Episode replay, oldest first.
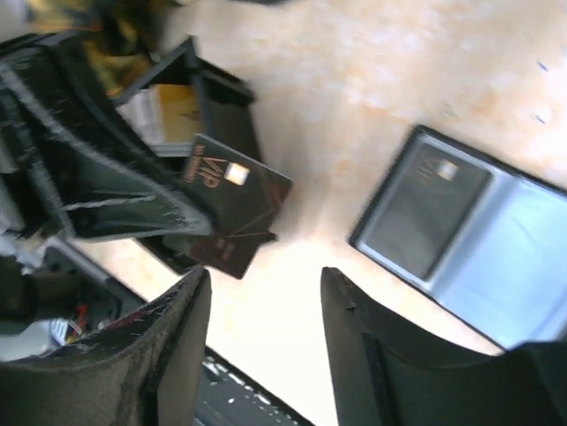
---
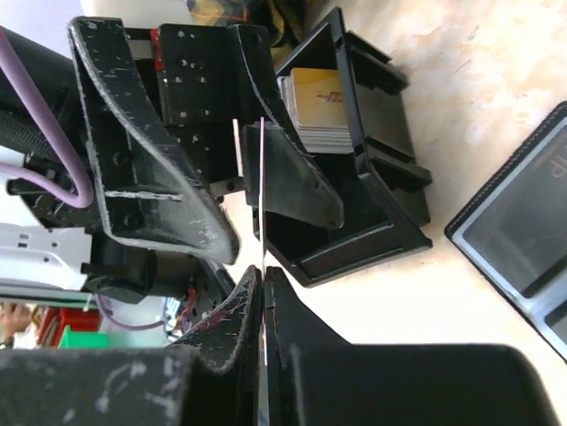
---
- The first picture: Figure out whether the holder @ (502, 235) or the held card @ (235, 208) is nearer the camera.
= held card
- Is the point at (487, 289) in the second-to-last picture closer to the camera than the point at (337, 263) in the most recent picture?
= yes
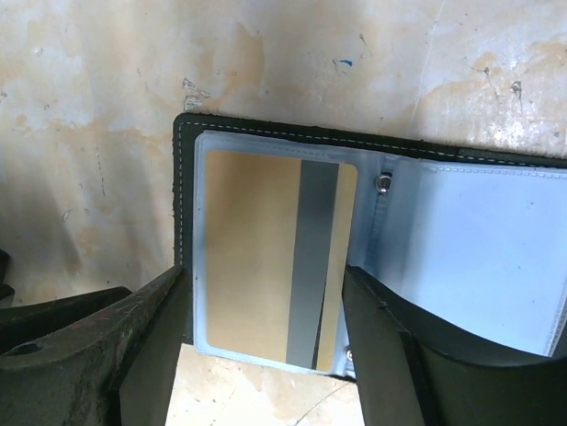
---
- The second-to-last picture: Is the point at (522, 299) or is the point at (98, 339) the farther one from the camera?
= point at (98, 339)
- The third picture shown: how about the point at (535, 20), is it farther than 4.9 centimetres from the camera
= yes
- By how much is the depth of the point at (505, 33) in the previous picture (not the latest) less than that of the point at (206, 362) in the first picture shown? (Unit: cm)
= 12.7
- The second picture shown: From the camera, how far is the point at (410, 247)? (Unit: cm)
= 25.6
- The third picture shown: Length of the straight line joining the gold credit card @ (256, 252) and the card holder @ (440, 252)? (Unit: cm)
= 6.5
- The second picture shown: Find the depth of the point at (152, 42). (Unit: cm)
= 20.0
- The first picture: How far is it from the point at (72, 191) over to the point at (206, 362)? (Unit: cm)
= 24.9
